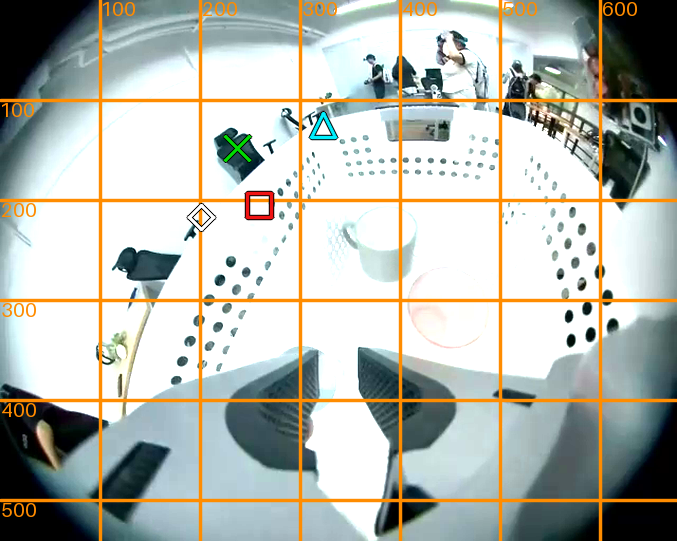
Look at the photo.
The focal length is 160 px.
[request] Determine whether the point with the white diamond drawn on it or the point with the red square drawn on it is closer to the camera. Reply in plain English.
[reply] Measured from the camera, the closer of the point with the white diamond drawn on it and the point with the red square drawn on it is the point with the red square drawn on it.
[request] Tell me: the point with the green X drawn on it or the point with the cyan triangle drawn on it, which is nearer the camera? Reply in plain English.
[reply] The nearer to the camera, of the point with the green X drawn on it and the point with the cyan triangle drawn on it, is the point with the cyan triangle drawn on it.
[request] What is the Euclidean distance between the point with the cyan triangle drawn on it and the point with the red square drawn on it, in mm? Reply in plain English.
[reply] The point with the cyan triangle drawn on it and the point with the red square drawn on it sit about 138 millimeters from each other.
